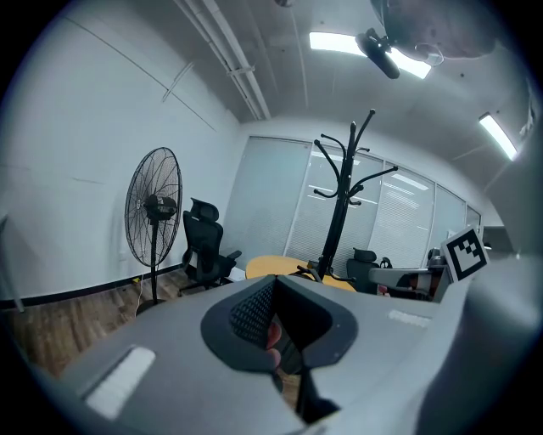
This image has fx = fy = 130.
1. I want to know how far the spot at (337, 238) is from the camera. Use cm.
About 45.9 cm.
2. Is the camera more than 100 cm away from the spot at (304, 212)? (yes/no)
Yes.
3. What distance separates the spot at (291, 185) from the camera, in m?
About 1.711 m.
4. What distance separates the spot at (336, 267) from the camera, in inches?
About 59.1 in.
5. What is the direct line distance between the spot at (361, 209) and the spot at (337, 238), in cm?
About 136.4 cm.
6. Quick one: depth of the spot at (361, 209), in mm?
About 1460 mm.
